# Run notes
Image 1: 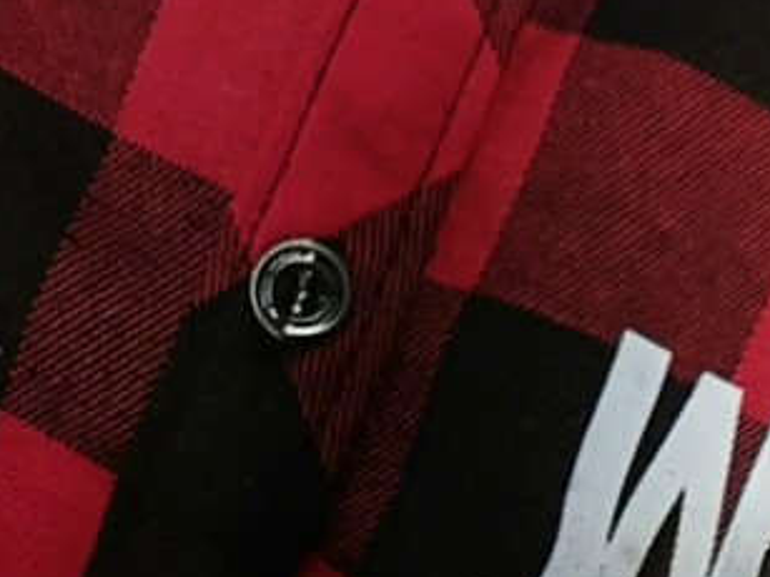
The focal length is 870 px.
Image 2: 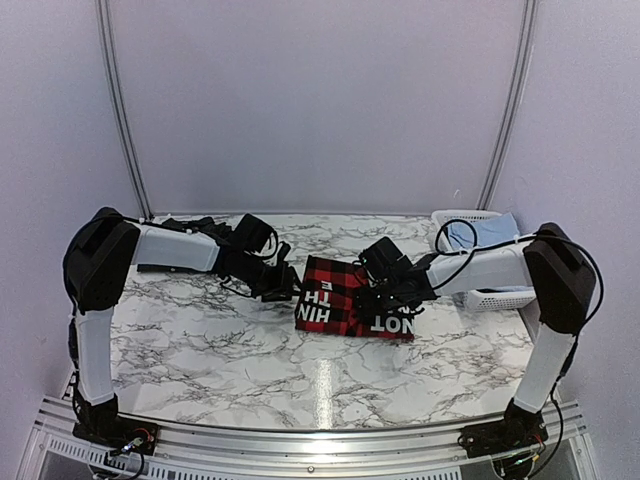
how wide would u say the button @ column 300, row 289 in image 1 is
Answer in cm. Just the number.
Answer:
1.2
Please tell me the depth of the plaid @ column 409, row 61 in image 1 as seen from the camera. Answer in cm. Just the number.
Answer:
10.8
